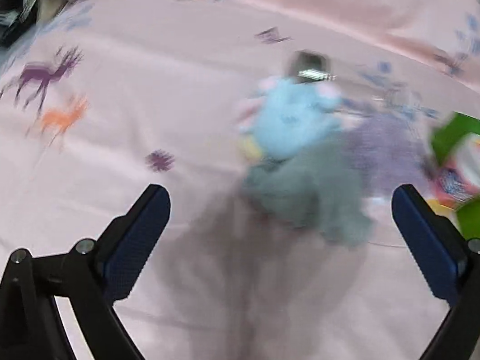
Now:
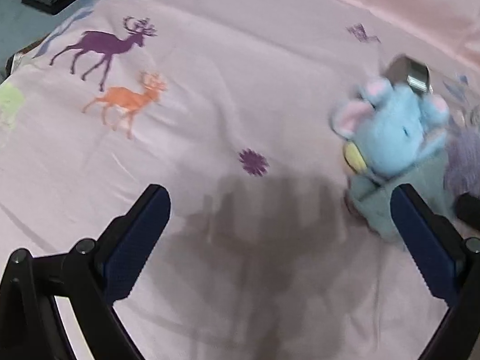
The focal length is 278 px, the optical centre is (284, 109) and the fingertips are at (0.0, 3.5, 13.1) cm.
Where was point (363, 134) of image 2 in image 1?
[257, 126]
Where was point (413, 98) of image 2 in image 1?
[300, 89]
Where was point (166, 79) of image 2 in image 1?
[90, 99]
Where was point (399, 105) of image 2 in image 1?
[283, 96]
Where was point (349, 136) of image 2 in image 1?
[248, 130]
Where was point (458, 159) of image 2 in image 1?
[362, 139]
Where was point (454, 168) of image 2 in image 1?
[357, 149]
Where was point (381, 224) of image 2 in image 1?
[274, 204]
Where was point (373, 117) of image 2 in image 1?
[263, 110]
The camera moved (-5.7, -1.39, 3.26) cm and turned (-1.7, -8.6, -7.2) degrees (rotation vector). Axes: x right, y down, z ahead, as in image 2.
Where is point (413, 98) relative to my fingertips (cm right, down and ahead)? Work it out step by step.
Match in image 1: (300, 89)
Lens distortion: too large to triangulate
Depth ≈ 21.7 cm
Right of the camera ≈ 11.0 cm
Down from the camera ≈ -0.9 cm
From the fingertips = (right, down, depth) - fingertips = (11.0, -0.9, 21.7) - (0.0, 3.5, 13.1) = (11.0, -4.4, 8.6) cm
Would closing now pinch that exact spot? no
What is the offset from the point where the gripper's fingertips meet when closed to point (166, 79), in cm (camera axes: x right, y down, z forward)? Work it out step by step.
Match in image 1: (90, 99)
Lens distortion: too large to triangulate
Depth ≈ 24.2 cm
Right of the camera ≈ -11.0 cm
Down from the camera ≈ -2.8 cm
From the fingertips = (right, down, depth) - fingertips = (-11.0, -2.8, 24.2) - (0.0, 3.5, 13.1) = (-11.0, -6.3, 11.1) cm
Would closing now pinch that exact spot? no
